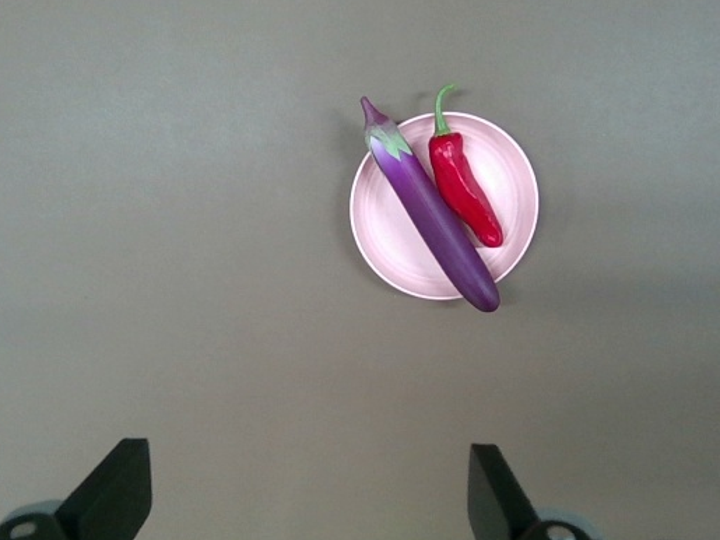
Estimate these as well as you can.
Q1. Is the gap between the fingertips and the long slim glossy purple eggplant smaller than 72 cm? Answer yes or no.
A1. yes

